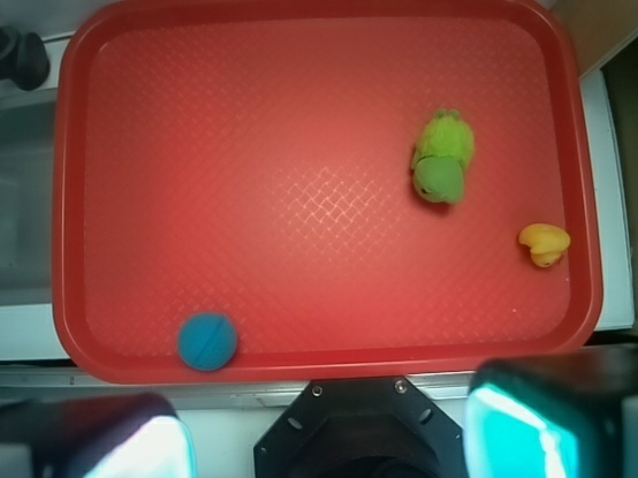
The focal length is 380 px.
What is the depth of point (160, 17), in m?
0.314
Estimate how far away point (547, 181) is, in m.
0.311
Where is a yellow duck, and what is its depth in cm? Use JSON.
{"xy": [542, 242], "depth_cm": 29.4}
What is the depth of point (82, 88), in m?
0.312
